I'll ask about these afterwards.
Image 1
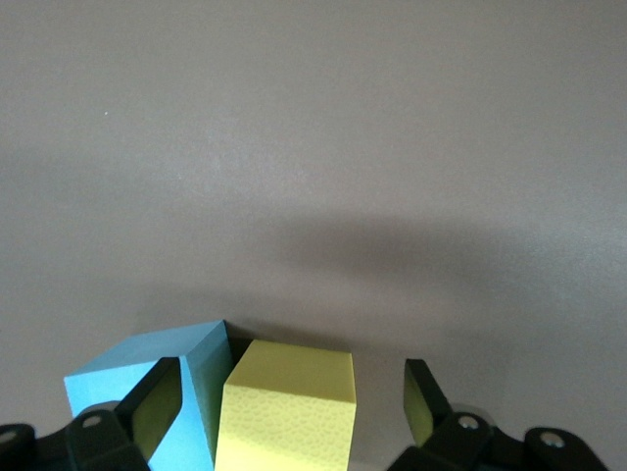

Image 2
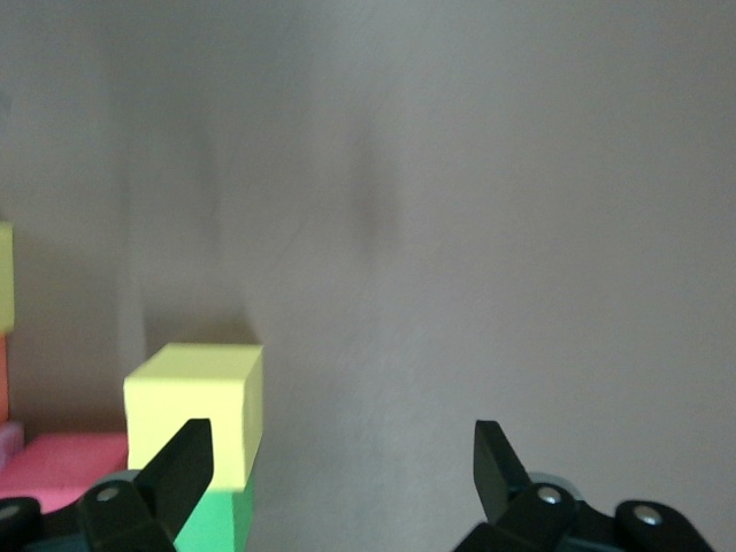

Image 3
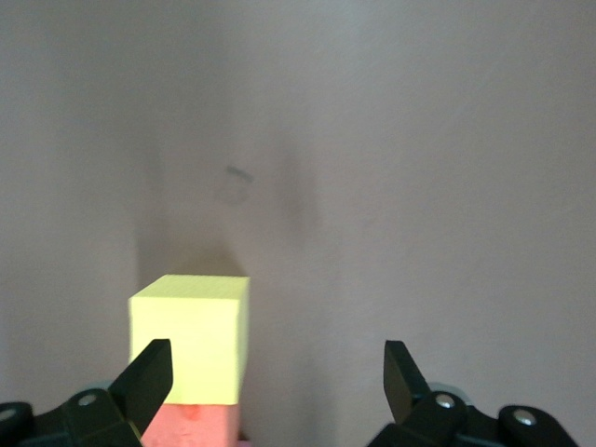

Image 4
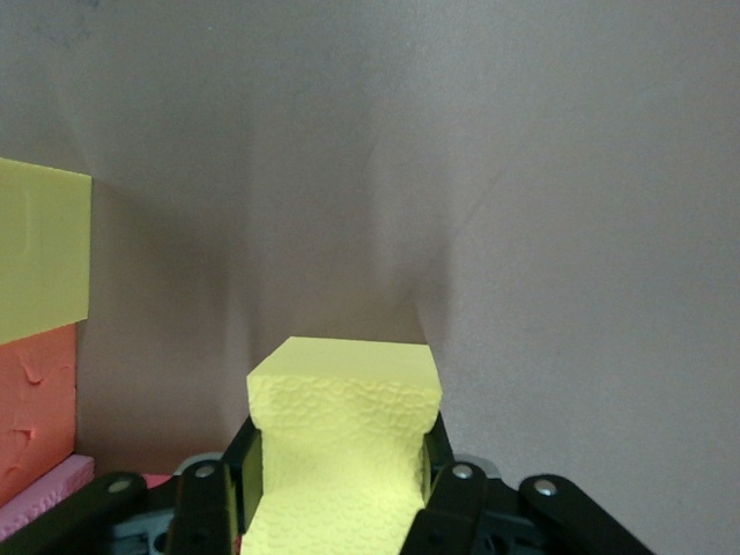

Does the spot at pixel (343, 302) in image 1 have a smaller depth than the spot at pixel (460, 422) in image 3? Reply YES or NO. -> NO
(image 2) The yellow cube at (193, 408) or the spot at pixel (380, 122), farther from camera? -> spot at pixel (380, 122)
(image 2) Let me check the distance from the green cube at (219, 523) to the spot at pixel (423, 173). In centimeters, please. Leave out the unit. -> 22.6
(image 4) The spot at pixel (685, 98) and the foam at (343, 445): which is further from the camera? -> spot at pixel (685, 98)
